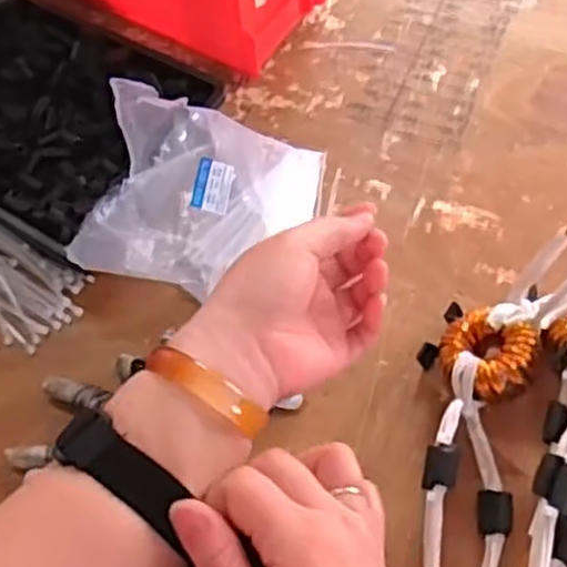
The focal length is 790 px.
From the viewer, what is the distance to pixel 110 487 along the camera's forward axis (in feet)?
1.080

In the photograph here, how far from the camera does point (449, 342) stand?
686 millimetres

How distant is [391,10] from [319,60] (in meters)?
0.121

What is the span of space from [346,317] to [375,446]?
0.270 m

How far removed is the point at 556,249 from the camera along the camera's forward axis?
25.76 inches

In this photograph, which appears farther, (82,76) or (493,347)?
(82,76)

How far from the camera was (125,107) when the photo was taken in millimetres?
640

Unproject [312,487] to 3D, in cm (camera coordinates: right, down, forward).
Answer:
(1.2, 8.3, 33.9)

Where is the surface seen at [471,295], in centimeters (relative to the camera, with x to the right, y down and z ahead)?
(17.3, 1.0, 74.9)

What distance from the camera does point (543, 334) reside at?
0.682 metres

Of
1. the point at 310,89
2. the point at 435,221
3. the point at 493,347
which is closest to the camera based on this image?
the point at 493,347

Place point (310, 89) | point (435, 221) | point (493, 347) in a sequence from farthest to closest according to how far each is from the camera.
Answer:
point (310, 89) → point (435, 221) → point (493, 347)

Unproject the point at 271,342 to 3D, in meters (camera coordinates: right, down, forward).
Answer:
(-0.006, 0.026, 0.372)

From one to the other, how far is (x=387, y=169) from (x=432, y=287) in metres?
0.140

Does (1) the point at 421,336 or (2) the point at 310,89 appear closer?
(1) the point at 421,336

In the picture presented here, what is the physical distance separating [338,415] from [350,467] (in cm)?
33.4

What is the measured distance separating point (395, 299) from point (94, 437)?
445 millimetres

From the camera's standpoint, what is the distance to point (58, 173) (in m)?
0.784

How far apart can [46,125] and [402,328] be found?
41.9cm

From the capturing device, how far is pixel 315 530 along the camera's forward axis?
322mm

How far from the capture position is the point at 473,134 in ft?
2.733

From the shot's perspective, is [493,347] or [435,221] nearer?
[493,347]

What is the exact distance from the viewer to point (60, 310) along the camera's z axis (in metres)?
0.739
